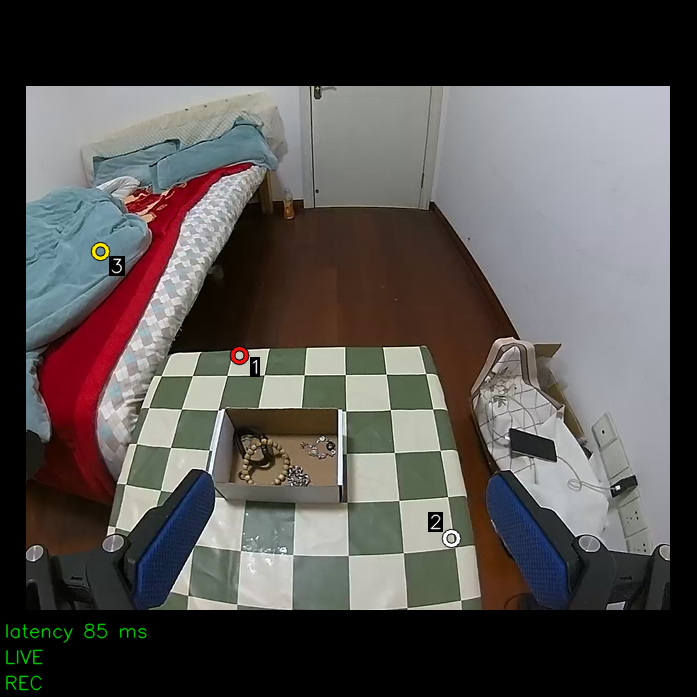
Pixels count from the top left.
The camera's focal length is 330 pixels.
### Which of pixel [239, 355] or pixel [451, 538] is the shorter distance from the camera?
Pixel [451, 538]

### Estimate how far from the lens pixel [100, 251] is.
70.2 cm

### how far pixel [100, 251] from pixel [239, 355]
57.6 cm

